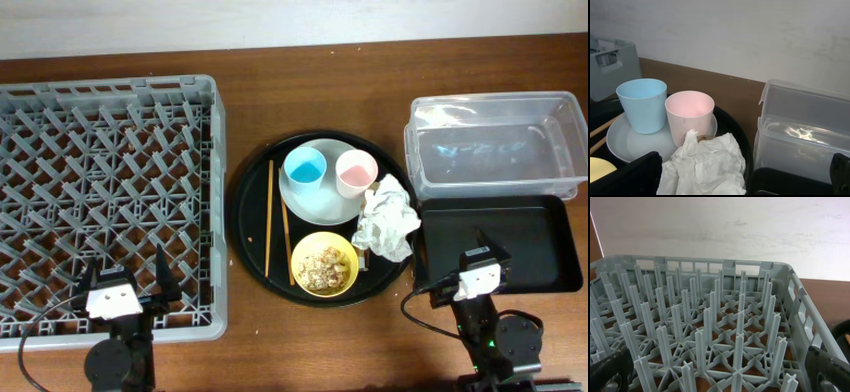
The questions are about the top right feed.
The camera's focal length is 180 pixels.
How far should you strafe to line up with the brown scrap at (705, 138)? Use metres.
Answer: That's 0.064 m to the left.
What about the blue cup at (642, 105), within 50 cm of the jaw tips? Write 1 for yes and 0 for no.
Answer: 1
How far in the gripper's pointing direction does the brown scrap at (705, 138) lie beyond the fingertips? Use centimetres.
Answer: 15.3 cm along the approach axis.
